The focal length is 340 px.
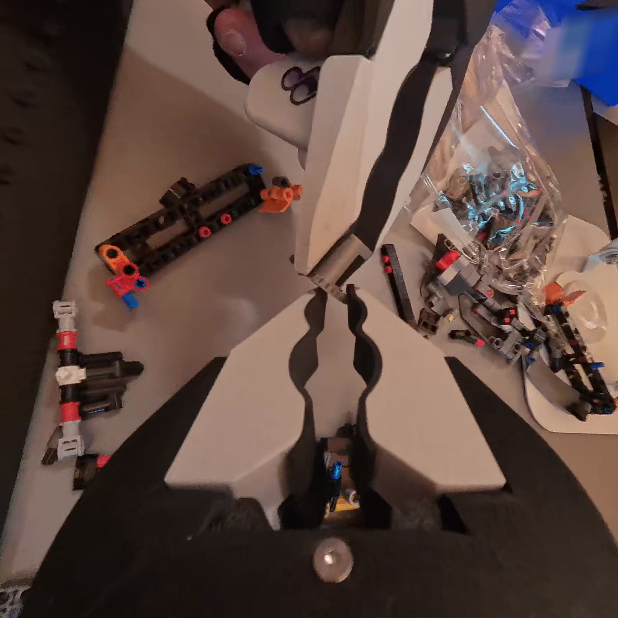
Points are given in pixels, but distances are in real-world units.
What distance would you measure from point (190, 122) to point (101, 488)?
23.1 cm

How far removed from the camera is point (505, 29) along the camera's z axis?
30.8 centimetres

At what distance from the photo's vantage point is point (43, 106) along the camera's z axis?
18.7cm

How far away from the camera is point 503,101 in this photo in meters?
0.299

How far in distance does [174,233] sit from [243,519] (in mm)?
185

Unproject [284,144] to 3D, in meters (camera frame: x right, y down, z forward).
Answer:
(-0.015, -0.118, 0.255)

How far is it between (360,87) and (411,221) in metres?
0.189

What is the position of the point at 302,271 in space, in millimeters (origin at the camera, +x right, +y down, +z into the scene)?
(-1, -13, 123)

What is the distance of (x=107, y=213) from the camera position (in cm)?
20.1

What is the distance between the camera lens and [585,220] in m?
0.369

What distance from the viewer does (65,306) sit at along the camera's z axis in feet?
0.561

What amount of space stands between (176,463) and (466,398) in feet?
0.213

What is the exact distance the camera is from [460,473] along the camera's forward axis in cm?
6.2

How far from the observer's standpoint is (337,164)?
10.7cm

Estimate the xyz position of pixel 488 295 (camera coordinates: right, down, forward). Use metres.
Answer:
(0.140, -0.010, 0.253)

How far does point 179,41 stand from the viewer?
0.810ft
